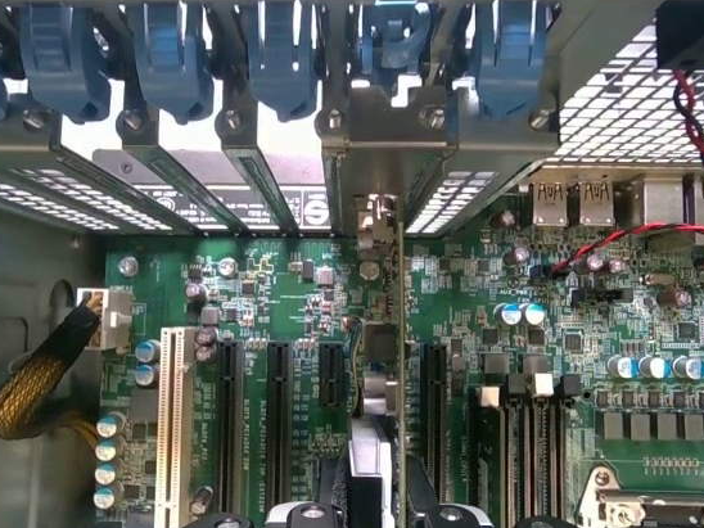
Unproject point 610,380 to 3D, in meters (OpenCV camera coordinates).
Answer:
(0.105, 0.048, 0.207)

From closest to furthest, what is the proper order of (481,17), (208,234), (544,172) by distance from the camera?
(481,17)
(544,172)
(208,234)

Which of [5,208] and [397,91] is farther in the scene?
[5,208]

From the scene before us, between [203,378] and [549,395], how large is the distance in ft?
0.441

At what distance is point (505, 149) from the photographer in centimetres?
10.4

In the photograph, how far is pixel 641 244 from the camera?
212mm

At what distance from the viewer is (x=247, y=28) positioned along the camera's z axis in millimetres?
90

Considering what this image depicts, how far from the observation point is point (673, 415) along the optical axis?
0.201 m

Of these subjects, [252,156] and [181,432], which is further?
[181,432]

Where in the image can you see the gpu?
(371, 391)

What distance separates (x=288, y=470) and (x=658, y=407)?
151 millimetres

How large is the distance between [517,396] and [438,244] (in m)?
0.067

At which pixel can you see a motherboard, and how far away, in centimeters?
[563, 352], 20.8 centimeters

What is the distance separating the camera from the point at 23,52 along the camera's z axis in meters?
0.087

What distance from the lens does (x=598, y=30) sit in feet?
0.305

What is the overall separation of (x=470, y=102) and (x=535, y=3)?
0.065 feet

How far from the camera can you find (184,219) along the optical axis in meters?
0.182

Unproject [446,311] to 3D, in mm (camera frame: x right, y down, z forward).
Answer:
(39, 20, 209)

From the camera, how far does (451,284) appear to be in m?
0.210
